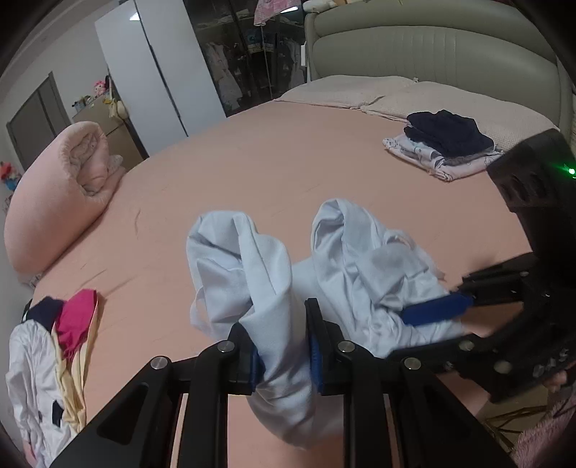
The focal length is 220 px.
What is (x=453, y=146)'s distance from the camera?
281 mm

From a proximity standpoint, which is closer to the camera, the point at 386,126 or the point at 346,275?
the point at 346,275

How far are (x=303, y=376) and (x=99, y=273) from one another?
1.605ft

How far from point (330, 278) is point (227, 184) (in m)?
0.342

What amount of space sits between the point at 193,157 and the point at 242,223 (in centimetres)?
67.5

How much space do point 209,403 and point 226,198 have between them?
14.77 inches

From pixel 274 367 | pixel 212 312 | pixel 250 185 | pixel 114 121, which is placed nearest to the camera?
pixel 274 367

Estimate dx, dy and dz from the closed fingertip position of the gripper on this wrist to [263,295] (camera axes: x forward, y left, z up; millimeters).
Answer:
(-36, 9, 13)

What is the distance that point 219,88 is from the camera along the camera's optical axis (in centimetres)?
141.2

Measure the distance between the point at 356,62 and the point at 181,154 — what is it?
1001 millimetres

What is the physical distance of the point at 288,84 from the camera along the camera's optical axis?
165.9 cm

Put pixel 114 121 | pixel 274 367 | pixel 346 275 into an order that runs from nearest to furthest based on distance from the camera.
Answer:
pixel 274 367 → pixel 346 275 → pixel 114 121

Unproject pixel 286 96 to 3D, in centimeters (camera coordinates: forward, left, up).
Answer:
(99.3, -0.3, 79.8)

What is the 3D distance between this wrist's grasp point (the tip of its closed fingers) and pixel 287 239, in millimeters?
154

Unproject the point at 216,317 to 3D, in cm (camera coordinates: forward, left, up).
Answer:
(11.7, 3.9, -4.0)

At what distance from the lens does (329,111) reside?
0.665m

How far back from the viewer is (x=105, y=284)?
0.322 m

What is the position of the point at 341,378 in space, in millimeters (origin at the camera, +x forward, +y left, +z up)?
(68, -20, -48)

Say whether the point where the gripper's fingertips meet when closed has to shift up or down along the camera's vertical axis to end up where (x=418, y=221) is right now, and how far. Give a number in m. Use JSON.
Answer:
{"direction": "up", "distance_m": 0.066}

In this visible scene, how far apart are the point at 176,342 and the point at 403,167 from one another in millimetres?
429

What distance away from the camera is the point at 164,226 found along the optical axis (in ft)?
1.286

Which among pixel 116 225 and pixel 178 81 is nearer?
pixel 116 225

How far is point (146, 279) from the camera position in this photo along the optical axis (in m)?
0.300

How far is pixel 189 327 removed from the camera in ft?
0.733

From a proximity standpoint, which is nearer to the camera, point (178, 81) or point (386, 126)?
point (386, 126)

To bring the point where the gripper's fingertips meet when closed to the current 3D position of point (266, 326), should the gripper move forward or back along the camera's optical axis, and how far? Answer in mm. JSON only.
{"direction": "back", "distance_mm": 41}

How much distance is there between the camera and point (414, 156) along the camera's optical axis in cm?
33.0
